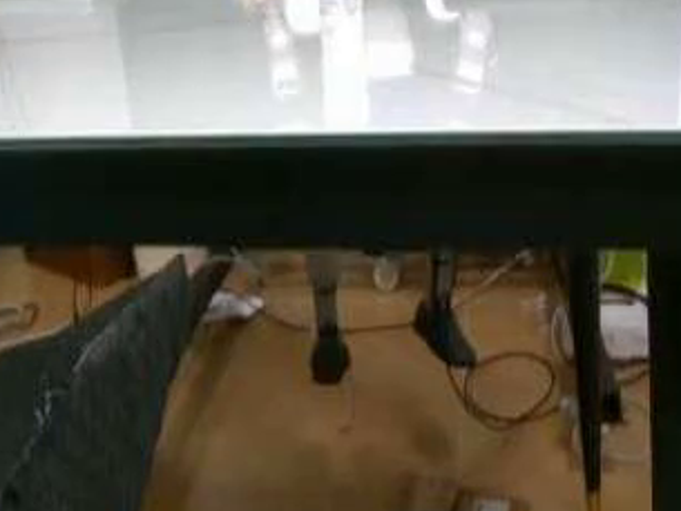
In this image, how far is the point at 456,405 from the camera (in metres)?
1.667

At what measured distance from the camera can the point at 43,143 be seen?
0.352 m

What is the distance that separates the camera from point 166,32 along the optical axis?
22.65 inches

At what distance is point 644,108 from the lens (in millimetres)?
320

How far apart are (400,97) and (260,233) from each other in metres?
0.087

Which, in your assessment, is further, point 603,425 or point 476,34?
point 603,425

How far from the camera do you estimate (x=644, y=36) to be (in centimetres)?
44.7

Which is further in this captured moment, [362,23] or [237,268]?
[237,268]

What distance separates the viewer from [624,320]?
1768mm

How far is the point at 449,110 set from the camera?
0.338 meters

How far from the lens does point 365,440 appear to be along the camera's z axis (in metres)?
1.601

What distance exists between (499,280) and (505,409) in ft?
1.806

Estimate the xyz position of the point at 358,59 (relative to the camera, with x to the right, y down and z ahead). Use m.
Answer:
(0.013, -0.090, 0.448)

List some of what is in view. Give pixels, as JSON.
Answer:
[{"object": "table", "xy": [382, 50]}]

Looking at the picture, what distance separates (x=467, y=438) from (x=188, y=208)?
130.0 centimetres

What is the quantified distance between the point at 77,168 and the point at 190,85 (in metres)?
0.084

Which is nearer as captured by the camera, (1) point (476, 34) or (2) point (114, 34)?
(1) point (476, 34)

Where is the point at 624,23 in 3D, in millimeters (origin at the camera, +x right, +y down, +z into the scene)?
(200, -122, 491)
